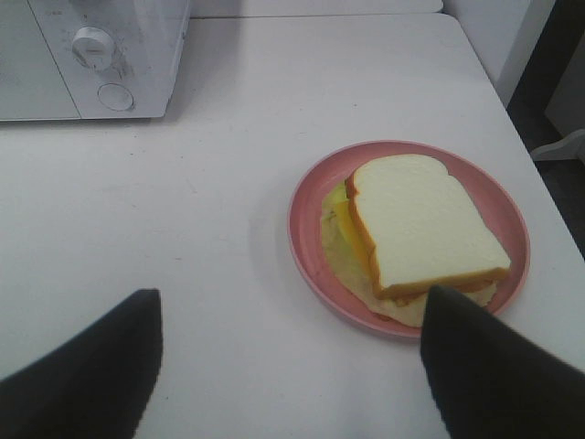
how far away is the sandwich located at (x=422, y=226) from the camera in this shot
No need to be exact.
15 inches

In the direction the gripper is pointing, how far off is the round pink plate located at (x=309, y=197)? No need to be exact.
12 inches

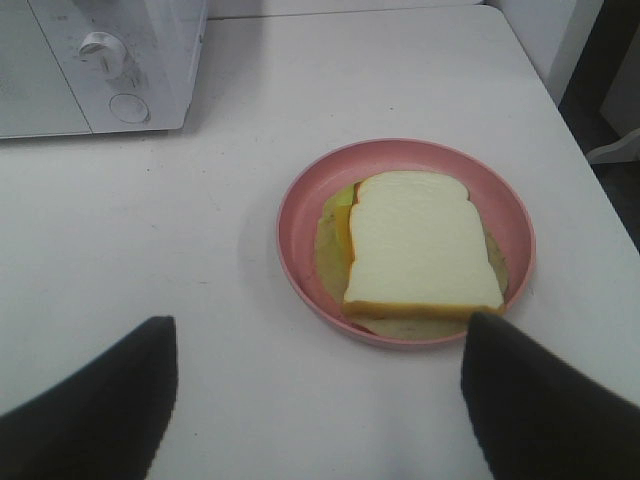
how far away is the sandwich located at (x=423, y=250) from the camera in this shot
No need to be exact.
14 inches

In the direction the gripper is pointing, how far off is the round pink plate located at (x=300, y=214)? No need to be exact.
12 inches

